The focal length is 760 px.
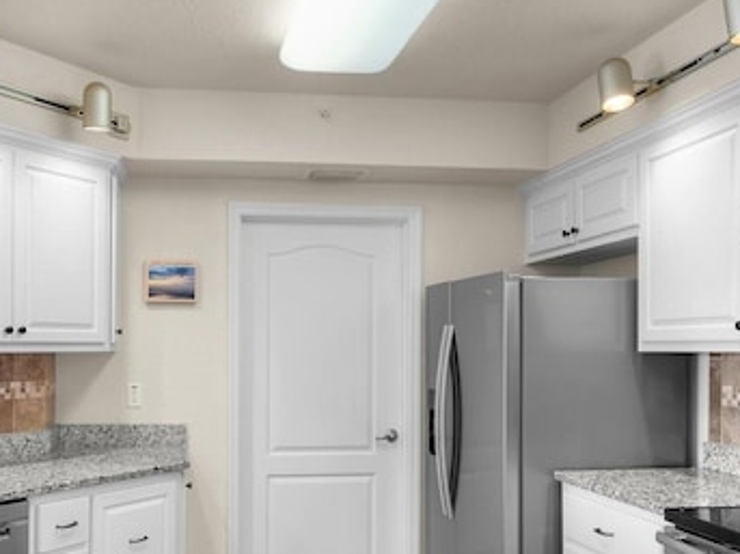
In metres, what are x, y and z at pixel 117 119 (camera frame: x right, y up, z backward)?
(-1.07, 0.67, -3.18)

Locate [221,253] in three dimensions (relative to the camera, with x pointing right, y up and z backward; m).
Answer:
(-0.73, 0.12, -3.67)

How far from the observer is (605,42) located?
127 inches

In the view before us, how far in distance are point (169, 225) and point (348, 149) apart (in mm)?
921

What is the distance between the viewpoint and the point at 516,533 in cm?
295

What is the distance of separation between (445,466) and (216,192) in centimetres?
169

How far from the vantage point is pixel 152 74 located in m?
3.24

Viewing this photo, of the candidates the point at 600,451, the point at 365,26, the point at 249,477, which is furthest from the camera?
the point at 249,477

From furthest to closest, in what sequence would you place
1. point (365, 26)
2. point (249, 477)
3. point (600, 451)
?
point (249, 477) > point (600, 451) > point (365, 26)

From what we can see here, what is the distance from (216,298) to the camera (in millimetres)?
3629

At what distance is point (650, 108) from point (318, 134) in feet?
4.40

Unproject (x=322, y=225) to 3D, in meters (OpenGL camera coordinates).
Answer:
(-0.25, 0.26, -3.90)

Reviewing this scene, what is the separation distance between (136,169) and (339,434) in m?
1.63

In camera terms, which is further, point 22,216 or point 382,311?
point 382,311

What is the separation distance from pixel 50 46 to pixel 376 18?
52.6 inches

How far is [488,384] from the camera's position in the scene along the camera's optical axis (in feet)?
10.1

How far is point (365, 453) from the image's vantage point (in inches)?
150

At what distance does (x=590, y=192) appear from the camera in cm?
347

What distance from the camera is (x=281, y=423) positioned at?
3.74m

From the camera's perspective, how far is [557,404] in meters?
3.01

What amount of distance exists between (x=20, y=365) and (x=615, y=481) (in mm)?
2441
